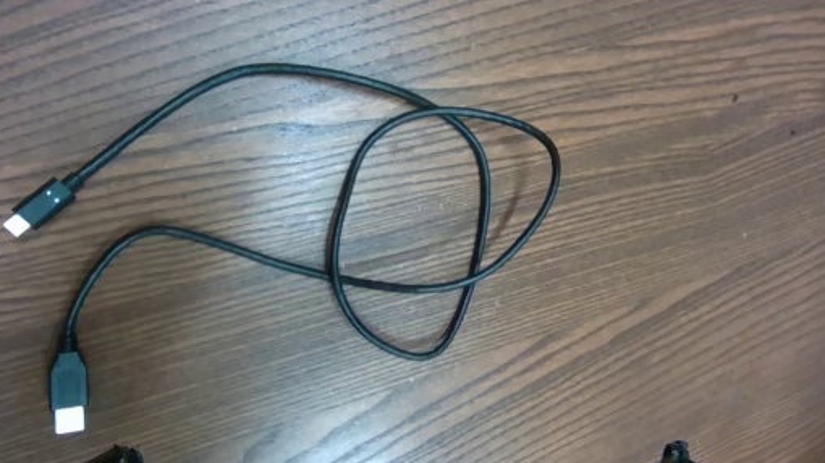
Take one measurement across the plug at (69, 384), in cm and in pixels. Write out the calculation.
True span ~ 3.9 cm
Opposite edges: (69, 352), (69, 431)
Apparent span = 431 - 352 = 79 px
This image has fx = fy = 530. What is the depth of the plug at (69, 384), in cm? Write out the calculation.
Depth = focal length * true span / apparent span = 530 * 3.9 / 79 = 26.2 cm
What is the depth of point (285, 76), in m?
0.260
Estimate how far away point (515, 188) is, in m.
0.309
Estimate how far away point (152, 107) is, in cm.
24.5
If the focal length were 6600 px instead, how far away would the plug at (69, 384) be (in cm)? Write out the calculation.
Depth = focal length * true span / apparent span = 6600 * 3.9 / 79 = 325.8 cm
